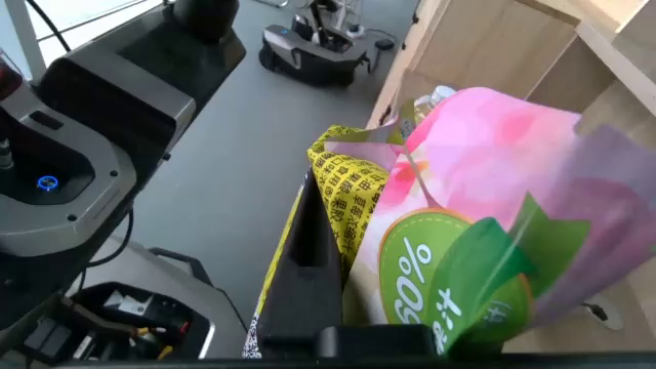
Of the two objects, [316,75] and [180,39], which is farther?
[316,75]

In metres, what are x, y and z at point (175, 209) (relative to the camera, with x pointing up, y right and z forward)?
(-0.089, -0.537, 1.186)

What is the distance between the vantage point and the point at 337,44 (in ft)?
6.857

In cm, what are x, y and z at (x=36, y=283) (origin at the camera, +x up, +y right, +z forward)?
(-7.8, -22.8, 25.9)

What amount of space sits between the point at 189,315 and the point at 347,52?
69.15 inches

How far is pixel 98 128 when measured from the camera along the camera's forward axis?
0.365 m

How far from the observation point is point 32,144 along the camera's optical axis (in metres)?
0.294

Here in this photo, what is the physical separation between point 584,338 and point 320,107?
5.487ft

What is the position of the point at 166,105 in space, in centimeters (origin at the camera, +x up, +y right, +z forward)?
(9.5, -19.1, 39.8)

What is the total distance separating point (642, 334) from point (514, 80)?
619mm

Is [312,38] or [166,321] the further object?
[312,38]

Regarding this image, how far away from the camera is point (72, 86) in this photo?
353mm

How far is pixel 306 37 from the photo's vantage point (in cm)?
202.7

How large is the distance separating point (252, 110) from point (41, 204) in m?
1.507

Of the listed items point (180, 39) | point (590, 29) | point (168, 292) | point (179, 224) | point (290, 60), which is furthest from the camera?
point (290, 60)

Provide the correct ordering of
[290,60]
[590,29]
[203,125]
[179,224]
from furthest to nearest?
[290,60] > [203,125] > [179,224] > [590,29]

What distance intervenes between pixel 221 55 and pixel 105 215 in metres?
0.307

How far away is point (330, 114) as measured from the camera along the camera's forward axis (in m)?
1.942

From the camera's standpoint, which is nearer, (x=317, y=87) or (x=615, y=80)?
(x=615, y=80)

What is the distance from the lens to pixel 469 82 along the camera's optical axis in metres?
0.902

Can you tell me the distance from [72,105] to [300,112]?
1.540 m

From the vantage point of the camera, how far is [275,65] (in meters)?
1.997

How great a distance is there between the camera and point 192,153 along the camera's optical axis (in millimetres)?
1383
